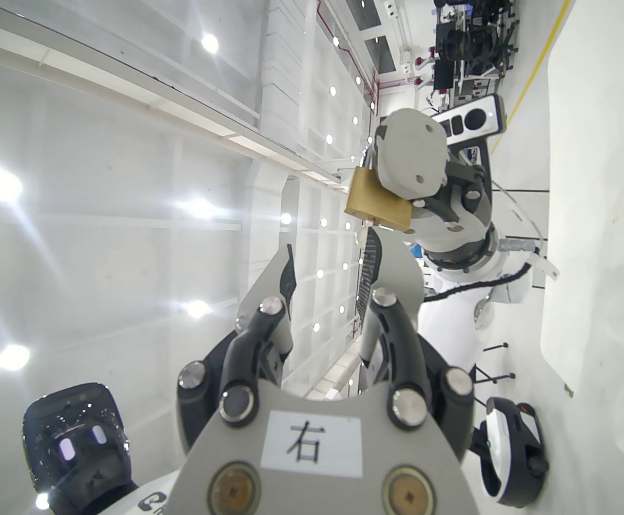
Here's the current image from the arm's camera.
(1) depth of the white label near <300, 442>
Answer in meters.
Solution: Roughly 0.05m.
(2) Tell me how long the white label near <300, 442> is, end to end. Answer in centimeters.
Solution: Best guess, 2cm.
